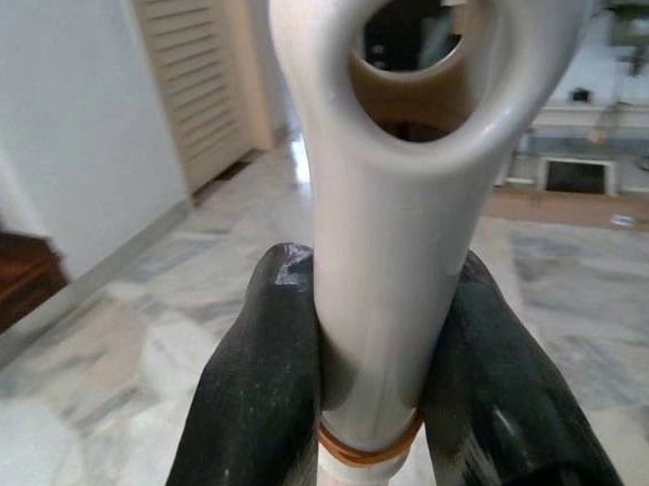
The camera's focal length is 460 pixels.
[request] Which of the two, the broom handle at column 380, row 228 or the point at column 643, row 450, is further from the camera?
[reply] the point at column 643, row 450
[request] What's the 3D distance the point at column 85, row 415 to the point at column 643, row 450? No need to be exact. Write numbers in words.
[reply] one hundred sixteen centimetres
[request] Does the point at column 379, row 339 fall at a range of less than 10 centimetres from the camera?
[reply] yes
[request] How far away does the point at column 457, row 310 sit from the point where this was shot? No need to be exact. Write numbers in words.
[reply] seven centimetres
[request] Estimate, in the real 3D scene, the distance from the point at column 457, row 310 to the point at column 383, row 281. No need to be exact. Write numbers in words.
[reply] two centimetres
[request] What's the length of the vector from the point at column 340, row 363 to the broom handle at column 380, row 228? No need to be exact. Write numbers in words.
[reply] three centimetres
